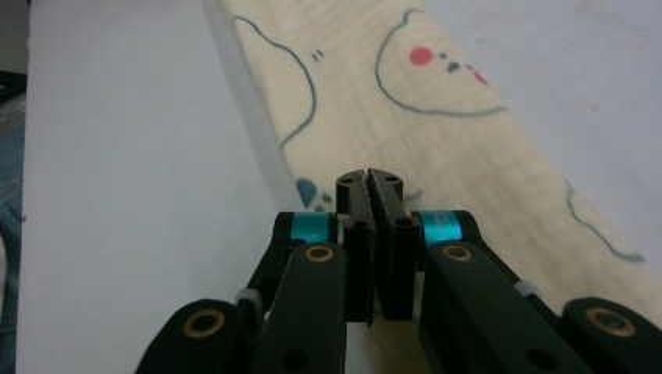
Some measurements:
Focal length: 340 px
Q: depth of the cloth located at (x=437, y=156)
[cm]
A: ~10.4cm
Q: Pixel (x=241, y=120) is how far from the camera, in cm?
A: ~15.0cm
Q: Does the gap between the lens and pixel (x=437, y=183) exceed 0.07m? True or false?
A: true
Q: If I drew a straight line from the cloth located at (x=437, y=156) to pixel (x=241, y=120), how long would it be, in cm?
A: ~8.8cm
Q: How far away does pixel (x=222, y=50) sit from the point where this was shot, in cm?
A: ~17.4cm
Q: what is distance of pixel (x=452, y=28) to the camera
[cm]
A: ~14.5cm
